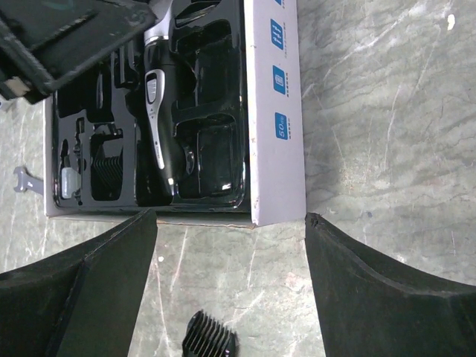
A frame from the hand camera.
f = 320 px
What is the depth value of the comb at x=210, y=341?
10.6 inches.
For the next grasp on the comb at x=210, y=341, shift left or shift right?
Left.
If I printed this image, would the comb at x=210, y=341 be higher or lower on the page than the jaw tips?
Lower.
